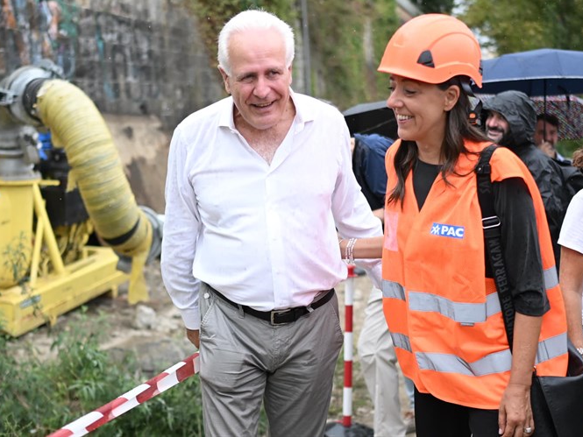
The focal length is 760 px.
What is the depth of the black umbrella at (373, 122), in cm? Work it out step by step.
Opposite edges: (345, 120), (396, 120)
Real size ≈ 32.7 cm
Size in pixels = 396 - 345 = 51 px
Distance = focal length · real size / size in pixels = 760 · 32.7 / 51 = 487.3 cm
